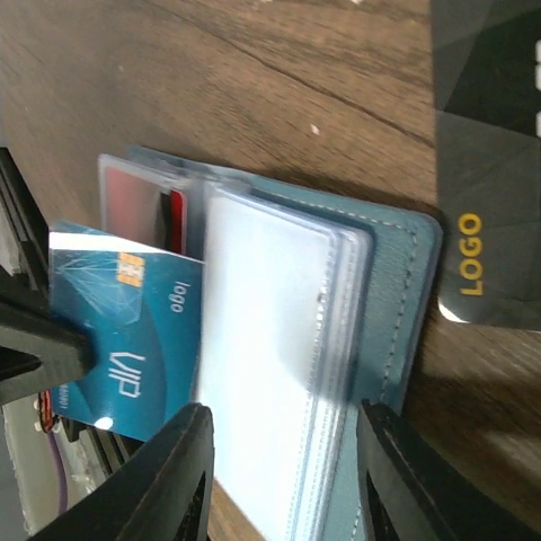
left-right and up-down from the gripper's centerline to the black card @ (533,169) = right by 1.6 inches and up by 2.2 inches
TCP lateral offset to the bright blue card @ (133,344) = left by 2.0 inches
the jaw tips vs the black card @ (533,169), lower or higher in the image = lower
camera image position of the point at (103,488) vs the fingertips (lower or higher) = lower
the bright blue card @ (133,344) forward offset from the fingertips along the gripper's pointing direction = 2.1 inches
